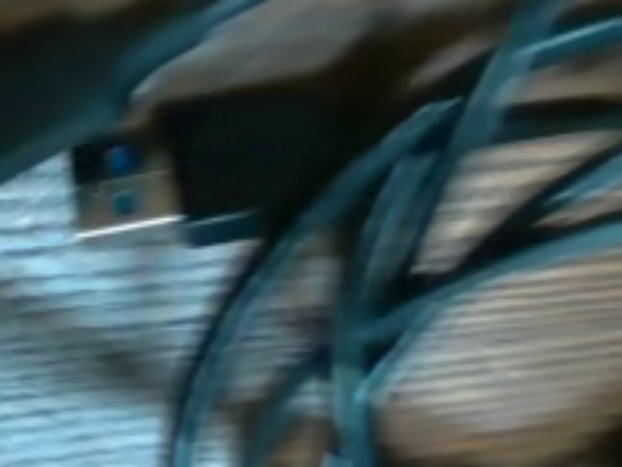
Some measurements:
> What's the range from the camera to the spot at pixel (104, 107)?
It's about 4.5in away.
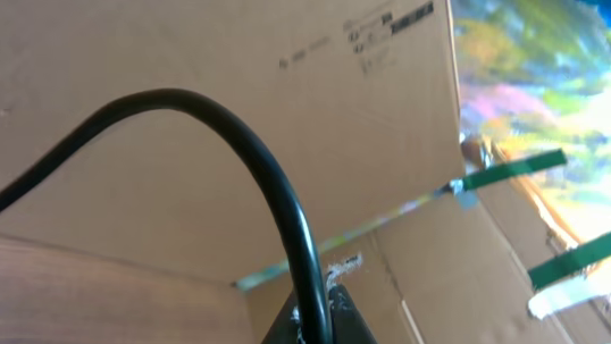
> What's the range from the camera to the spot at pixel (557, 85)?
It's about 37.7in away.
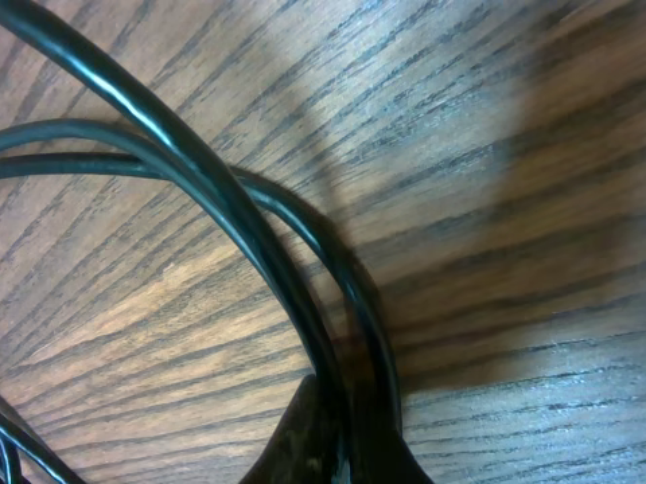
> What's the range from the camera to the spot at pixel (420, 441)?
It's about 3.9in away.
